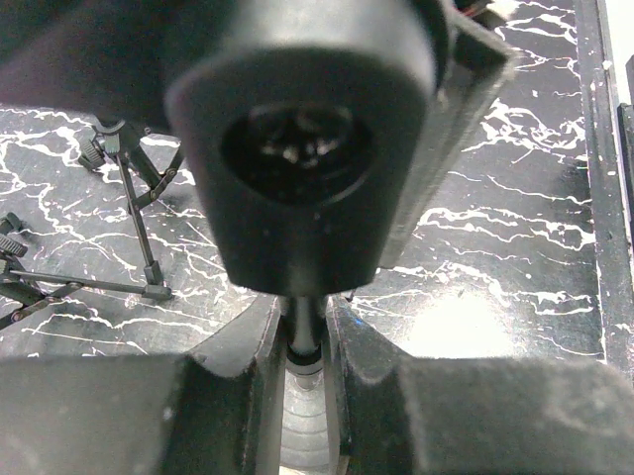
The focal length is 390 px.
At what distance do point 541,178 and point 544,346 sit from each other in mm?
154

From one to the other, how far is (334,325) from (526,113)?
0.385 m

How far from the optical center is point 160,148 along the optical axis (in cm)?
38.9

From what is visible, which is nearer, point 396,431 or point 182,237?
point 396,431

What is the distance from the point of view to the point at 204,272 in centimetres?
32.7

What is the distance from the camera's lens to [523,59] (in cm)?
41.6

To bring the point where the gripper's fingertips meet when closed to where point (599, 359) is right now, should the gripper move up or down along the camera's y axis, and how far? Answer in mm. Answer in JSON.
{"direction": "down", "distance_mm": 69}

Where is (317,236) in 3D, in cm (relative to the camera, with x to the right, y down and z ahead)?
(0.1, -0.1, 6.1)

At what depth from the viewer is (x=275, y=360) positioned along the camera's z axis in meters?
0.093

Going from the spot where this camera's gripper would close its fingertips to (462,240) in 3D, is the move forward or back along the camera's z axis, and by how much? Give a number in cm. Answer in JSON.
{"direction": "forward", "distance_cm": 17.7}

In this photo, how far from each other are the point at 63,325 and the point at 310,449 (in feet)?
0.724

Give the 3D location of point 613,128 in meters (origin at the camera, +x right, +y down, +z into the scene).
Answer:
(0.298, -0.110, 0.376)

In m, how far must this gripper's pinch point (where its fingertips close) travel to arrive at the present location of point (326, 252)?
0.086

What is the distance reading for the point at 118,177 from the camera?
14.84 inches

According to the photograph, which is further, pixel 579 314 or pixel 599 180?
pixel 599 180

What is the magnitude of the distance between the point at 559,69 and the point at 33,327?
560mm

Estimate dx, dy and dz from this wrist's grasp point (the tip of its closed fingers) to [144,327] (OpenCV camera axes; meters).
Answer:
(-0.131, 0.051, 0.159)

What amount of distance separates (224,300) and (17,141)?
0.300 m

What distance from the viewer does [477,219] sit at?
0.335m

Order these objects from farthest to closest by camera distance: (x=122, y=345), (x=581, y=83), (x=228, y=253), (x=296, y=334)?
(x=581, y=83), (x=122, y=345), (x=296, y=334), (x=228, y=253)

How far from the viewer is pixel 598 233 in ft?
1.063

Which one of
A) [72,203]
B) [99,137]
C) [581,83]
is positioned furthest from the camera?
[581,83]

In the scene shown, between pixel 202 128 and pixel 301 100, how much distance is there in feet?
0.044

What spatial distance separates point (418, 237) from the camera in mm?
330

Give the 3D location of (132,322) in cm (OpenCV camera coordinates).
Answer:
(-14.3, 6.6, 31.2)

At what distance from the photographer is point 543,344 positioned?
0.286m

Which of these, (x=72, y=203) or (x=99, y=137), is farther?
(x=72, y=203)
